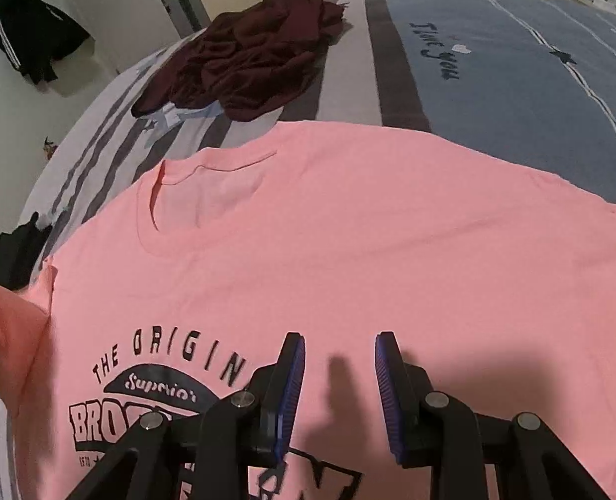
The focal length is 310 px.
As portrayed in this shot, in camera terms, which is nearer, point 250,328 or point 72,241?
point 250,328

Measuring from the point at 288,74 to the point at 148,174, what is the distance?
18.9 cm

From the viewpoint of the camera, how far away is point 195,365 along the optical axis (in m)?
0.18

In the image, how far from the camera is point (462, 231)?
0.560 feet

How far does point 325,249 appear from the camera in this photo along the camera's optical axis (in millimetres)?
193

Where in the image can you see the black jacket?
(35,36)

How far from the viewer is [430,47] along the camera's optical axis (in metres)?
0.31

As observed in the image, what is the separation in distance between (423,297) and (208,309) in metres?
0.14

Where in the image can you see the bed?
[562,81]

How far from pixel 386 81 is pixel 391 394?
30.4cm

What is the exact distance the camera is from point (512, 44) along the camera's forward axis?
28.1 cm

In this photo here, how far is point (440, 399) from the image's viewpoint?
0.07 meters

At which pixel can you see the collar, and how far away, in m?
[199,180], 0.269 m

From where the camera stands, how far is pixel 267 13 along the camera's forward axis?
13.62 inches

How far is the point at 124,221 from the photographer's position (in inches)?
11.25

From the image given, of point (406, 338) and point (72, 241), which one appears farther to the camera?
point (72, 241)

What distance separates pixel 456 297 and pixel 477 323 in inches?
0.75

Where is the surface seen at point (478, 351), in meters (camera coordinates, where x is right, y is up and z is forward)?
(0.087, -0.052, 0.134)

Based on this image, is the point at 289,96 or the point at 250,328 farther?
the point at 289,96

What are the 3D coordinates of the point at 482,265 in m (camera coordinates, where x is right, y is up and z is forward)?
(0.099, -0.008, 0.156)
